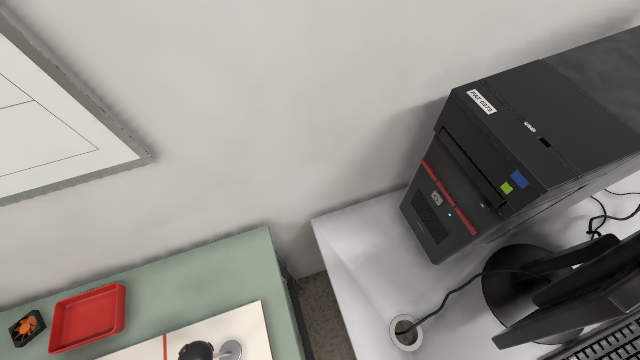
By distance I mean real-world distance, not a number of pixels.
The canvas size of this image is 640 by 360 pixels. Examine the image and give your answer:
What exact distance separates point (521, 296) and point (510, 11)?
22.34 inches

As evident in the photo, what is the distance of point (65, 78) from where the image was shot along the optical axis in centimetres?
24.8

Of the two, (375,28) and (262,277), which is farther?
(262,277)

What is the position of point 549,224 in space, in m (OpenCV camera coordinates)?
(0.586, 0.114, 0.683)

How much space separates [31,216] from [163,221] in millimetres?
177

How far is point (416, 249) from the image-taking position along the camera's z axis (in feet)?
2.199

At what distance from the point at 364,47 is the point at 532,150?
237mm

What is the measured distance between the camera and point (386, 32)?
0.331m

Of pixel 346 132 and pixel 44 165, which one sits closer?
pixel 44 165

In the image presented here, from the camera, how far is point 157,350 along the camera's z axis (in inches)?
20.84

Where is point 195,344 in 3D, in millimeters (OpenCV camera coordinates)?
(-180, 238, 387)

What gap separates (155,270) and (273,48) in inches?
22.86

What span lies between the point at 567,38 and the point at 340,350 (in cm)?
129.0

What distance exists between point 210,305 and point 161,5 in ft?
1.811

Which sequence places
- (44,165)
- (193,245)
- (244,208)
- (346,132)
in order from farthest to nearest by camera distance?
1. (193,245)
2. (244,208)
3. (346,132)
4. (44,165)

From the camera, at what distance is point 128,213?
465mm

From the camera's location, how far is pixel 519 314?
1.895ft

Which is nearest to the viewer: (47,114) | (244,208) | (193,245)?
(47,114)

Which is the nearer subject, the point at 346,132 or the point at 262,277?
the point at 346,132

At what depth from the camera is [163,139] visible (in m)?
0.357

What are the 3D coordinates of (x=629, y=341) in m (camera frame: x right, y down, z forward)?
(0.623, 0.325, 0.539)

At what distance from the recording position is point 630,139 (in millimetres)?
316

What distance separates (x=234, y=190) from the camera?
51.1 cm
